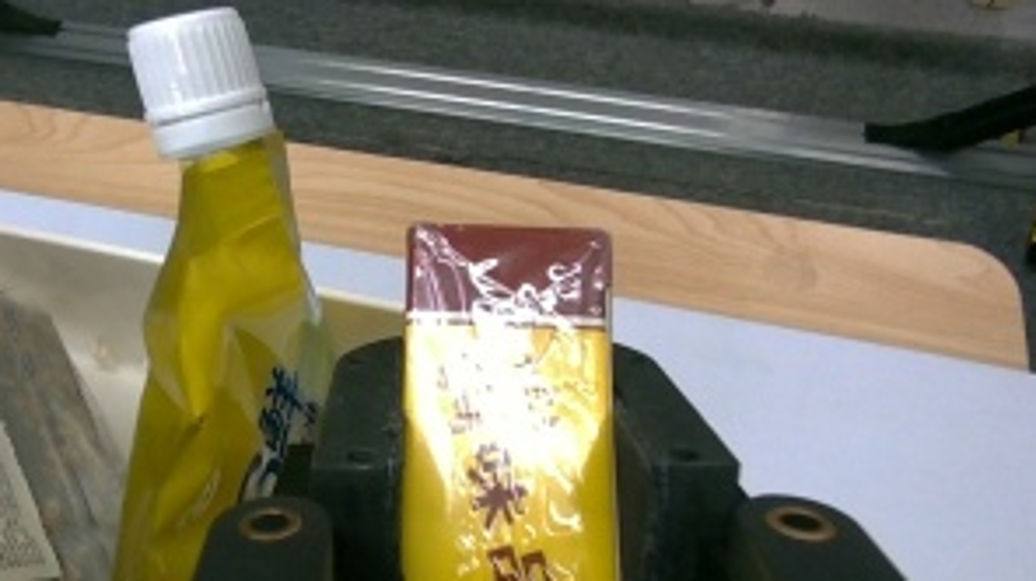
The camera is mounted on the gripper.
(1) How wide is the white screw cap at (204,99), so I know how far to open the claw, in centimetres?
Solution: Approximately 2cm
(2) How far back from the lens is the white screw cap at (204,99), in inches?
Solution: Approximately 5in
